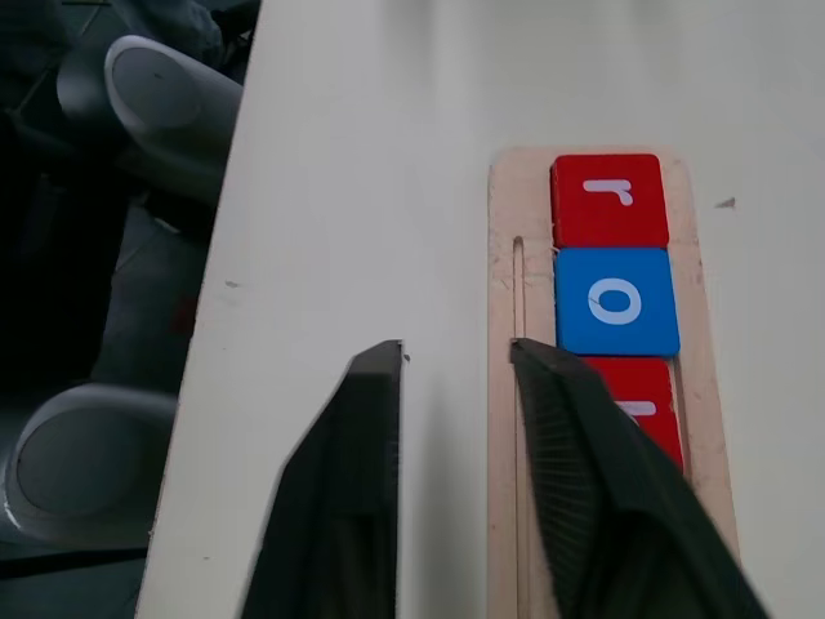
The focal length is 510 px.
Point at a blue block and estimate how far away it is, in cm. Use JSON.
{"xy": [614, 293], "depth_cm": 13.3}
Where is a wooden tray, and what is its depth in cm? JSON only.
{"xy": [520, 250], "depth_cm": 14.7}
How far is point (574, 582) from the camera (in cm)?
6.9
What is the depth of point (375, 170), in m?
0.163
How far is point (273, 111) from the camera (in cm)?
17.5
